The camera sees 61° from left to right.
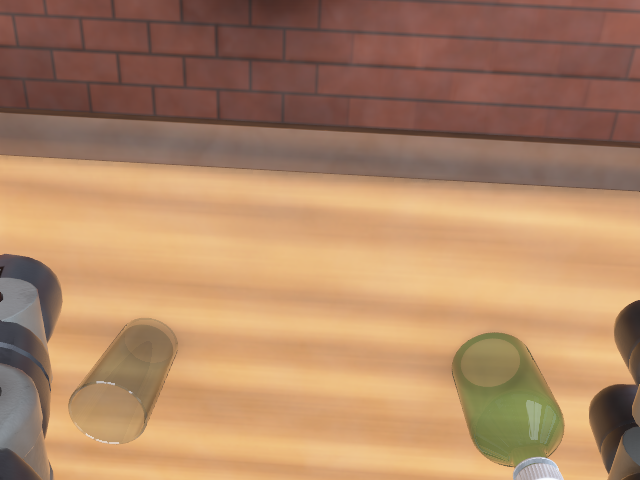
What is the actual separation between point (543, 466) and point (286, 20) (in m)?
0.904

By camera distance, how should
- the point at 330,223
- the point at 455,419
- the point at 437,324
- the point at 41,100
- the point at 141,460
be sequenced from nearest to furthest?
the point at 330,223, the point at 437,324, the point at 455,419, the point at 141,460, the point at 41,100

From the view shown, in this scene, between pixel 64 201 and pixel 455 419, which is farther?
pixel 455 419

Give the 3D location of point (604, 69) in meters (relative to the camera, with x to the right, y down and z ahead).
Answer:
(0.538, -0.322, 1.029)

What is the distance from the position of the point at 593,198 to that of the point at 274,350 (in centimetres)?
26.8

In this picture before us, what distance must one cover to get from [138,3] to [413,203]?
853mm

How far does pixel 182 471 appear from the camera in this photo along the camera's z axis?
0.505 metres

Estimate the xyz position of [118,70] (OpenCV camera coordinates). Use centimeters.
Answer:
(-39.5, -33.2, 106.7)

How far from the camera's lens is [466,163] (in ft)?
1.206

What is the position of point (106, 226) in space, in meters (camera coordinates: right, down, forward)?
(-0.161, -0.010, 0.410)

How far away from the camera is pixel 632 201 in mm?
386

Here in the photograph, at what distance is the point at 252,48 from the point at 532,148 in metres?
0.792

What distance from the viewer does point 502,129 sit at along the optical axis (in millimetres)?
1081

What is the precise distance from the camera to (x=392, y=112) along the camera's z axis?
3.533 feet

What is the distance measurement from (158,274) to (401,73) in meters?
0.767

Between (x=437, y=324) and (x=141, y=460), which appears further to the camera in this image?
(x=141, y=460)

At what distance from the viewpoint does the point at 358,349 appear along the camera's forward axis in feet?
1.457

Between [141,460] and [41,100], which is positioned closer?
[141,460]

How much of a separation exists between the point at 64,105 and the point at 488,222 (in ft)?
3.227

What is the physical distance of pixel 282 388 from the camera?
0.463 meters

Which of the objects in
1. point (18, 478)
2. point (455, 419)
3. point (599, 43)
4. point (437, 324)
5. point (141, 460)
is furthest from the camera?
point (599, 43)

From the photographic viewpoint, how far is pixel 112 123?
1.204 ft

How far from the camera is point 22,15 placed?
3.393ft
